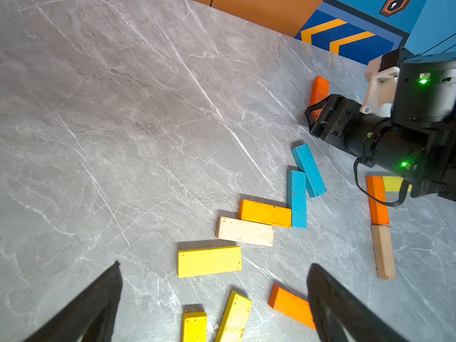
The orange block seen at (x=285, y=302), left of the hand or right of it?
right

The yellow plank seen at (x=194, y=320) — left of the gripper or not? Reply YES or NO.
YES

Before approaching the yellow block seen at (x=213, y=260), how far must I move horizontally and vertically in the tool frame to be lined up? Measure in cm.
0.4 to the left and 13.8 down

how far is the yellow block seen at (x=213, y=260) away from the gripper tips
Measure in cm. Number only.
18.1

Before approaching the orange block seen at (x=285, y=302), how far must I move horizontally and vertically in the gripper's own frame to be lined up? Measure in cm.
9.9 to the right and 20.5 down

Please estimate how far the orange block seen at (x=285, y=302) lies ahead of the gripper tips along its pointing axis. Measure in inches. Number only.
4.1

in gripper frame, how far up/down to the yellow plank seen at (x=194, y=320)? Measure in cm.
18.3 down

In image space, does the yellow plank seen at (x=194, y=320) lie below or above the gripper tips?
below

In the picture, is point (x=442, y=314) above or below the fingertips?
below

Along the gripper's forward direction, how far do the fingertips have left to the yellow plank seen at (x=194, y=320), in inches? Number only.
2.8

